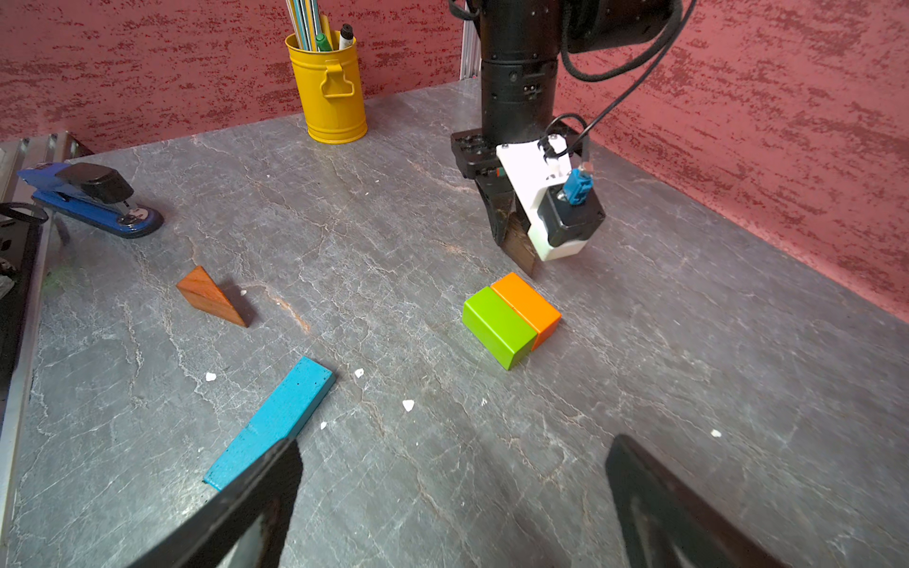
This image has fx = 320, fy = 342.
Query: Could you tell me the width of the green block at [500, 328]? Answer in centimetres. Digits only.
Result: 3.8
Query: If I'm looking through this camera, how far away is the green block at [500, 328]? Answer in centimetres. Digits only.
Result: 26.4
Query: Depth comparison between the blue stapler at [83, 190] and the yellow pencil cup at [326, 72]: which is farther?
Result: yellow pencil cup
